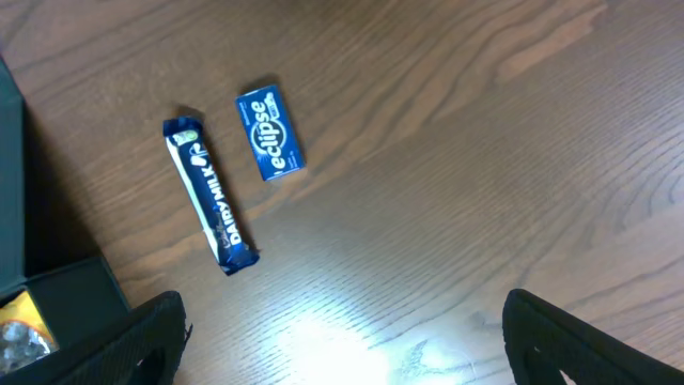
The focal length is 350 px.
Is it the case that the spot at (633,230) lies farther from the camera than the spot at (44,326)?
Yes

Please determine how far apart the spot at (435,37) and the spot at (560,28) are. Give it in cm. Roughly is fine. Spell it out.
Twelve centimetres

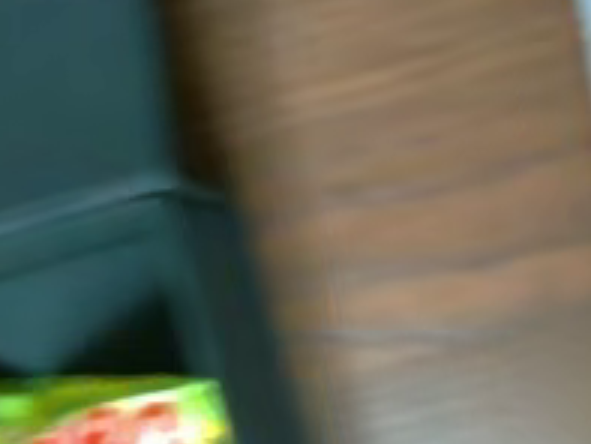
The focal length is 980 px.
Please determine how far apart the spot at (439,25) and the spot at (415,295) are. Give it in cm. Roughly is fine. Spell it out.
Eight centimetres

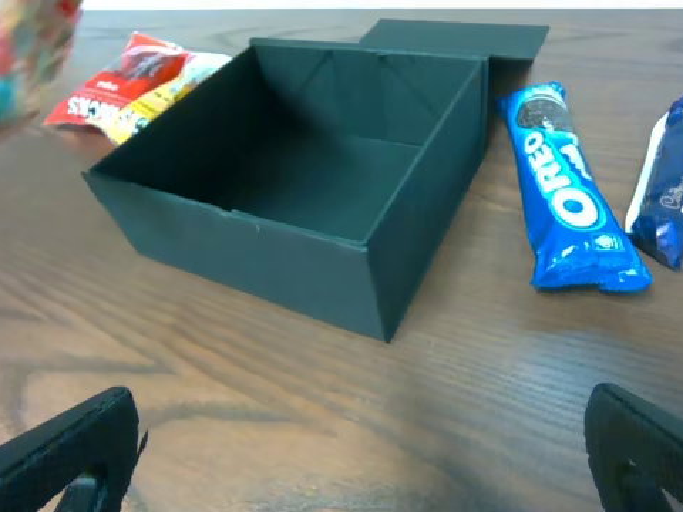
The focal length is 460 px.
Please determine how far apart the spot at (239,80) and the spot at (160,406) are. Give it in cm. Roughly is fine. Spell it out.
Twenty-six centimetres

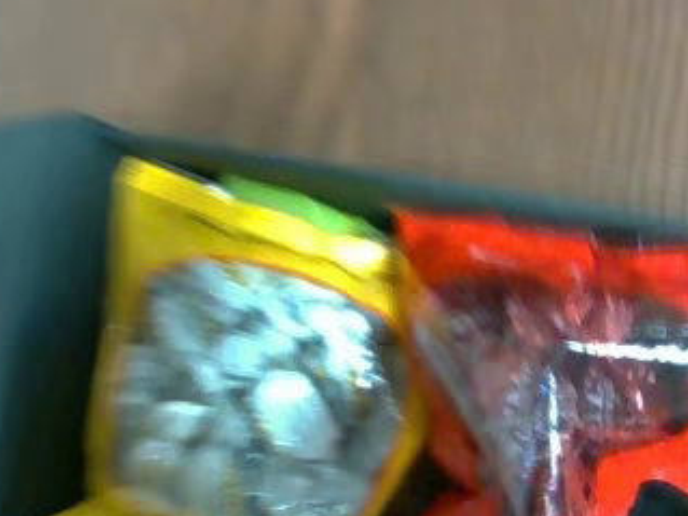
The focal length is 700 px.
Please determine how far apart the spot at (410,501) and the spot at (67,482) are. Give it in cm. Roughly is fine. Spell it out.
Eleven centimetres

